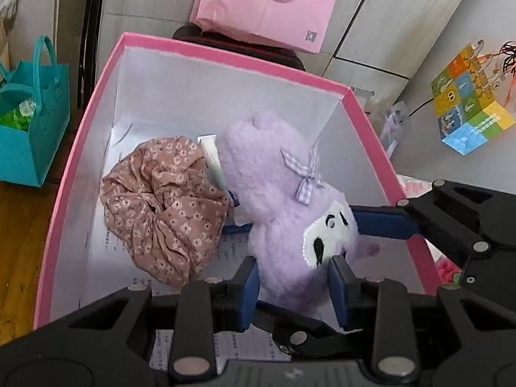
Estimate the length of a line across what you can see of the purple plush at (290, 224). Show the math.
Physical size ~ 8.0 cm
Opposite edges: (229, 127), (325, 280)
Size in pixels = sqrt((325 - 229)**2 + (280 - 127)**2) = 181 px
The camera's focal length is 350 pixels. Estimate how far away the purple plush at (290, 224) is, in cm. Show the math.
Distance = focal length * physical size / size in pixels = 350 * 8.0 / 181 = 15.5 cm
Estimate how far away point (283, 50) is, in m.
0.849
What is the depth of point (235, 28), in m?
0.736
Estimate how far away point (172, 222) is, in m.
0.221
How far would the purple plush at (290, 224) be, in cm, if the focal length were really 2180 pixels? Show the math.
Distance = focal length * physical size / size in pixels = 2180 * 8.0 / 181 = 96.4 cm
